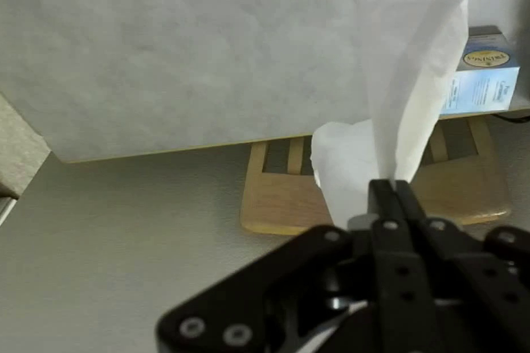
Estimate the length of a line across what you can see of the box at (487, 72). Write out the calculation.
Real size ≈ 10.7 cm
Opposite edges: (474, 113), (501, 34)
Apparent size = √((501 − 474)² + (113 − 34)²) = 83 px
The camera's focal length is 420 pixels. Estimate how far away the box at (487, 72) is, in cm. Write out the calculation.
Distance = focal length × real size / apparent size = 420 × 10.7 / 83 = 54.1 cm
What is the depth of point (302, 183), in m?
0.71
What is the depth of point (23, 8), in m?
0.58
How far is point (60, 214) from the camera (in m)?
0.92
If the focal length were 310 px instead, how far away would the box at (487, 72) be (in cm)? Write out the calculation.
Distance = focal length × real size / apparent size = 310 × 10.7 / 83 = 40.0 cm
